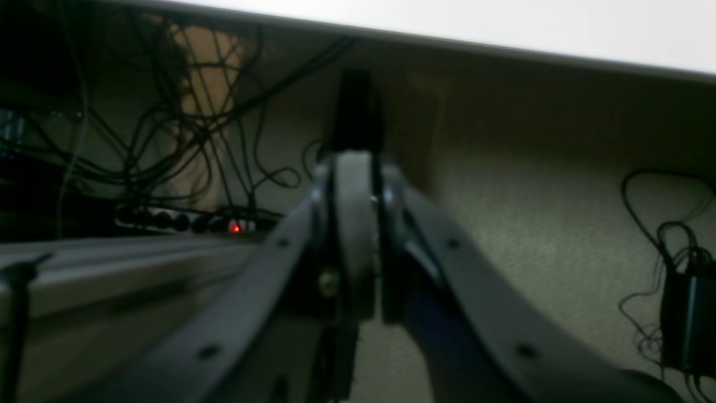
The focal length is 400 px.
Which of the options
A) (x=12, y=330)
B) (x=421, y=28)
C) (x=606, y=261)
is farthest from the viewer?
(x=606, y=261)

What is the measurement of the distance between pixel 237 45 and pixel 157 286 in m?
0.898

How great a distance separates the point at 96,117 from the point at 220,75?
32.0 centimetres

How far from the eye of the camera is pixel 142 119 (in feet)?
3.185

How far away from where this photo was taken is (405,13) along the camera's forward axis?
166 mm

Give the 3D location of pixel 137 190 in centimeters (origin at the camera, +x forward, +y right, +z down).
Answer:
(96.0, -51.7, -2.6)

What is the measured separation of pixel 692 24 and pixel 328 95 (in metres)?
0.818

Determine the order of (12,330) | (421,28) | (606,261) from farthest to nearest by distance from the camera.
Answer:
1. (606,261)
2. (421,28)
3. (12,330)

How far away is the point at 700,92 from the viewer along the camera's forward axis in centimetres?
85.5

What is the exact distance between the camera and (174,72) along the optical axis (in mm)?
967

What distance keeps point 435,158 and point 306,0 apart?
0.759 metres

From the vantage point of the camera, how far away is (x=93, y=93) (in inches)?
38.80

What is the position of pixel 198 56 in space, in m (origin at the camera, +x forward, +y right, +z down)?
(0.963, -0.371, -0.338)

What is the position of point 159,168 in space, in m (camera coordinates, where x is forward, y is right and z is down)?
(0.962, -0.466, -0.077)

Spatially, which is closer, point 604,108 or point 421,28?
point 421,28

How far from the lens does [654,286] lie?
33.07 inches

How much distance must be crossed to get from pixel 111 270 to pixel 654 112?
1052 mm

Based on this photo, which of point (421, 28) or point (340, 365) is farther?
point (340, 365)

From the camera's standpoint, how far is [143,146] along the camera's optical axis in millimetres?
968

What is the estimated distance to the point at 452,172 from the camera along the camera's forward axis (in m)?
0.898

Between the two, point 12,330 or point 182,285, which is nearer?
point 12,330

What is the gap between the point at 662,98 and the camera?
0.862 m

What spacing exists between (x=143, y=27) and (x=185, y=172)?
36.3 cm
